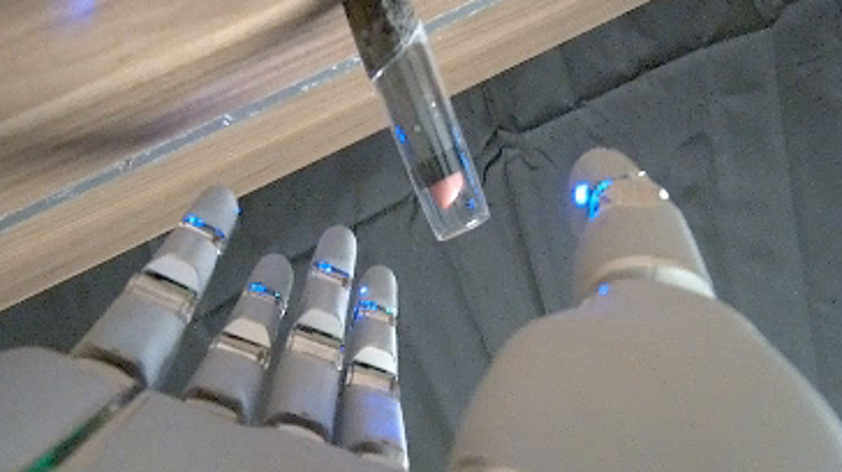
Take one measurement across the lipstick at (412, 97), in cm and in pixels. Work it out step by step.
Actual size ~ 1.7 cm
Endpoints: (387, 107), (441, 86)
Size in the image = sqrt((441 - 387)**2 + (107 - 86)**2) = 58 px
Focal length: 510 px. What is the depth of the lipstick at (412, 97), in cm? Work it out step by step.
Depth = focal length * actual size / size in the image = 510 * 1.7 / 58 = 14.9 cm
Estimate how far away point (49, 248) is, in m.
0.31
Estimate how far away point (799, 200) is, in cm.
71.3
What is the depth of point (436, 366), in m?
0.66
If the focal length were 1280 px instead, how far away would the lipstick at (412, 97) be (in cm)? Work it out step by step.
Depth = focal length * actual size / size in the image = 1280 * 1.7 / 58 = 37.5 cm
